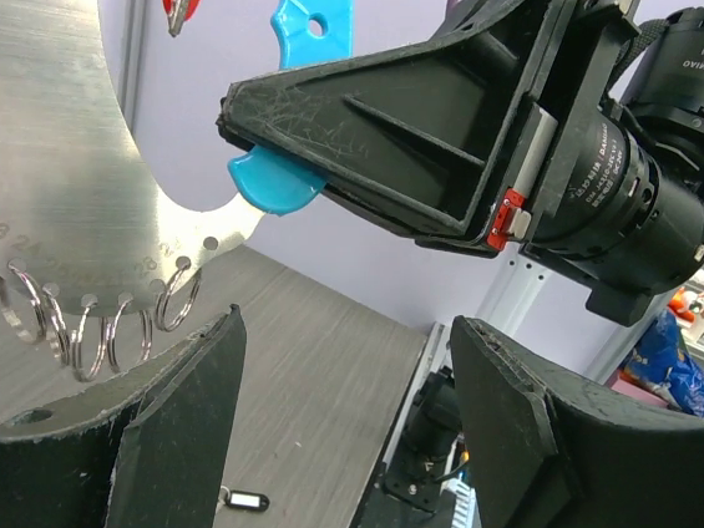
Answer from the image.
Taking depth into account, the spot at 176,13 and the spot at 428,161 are 91 mm apart.
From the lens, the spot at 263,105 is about 137 mm away.
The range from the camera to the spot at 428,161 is 159 mm.
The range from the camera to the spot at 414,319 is 937 mm.
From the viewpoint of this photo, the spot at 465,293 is 891 mm away.
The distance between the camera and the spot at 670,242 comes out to 197 mm.
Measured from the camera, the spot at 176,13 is 151 mm away.
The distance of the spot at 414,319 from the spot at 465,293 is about 112 mm.
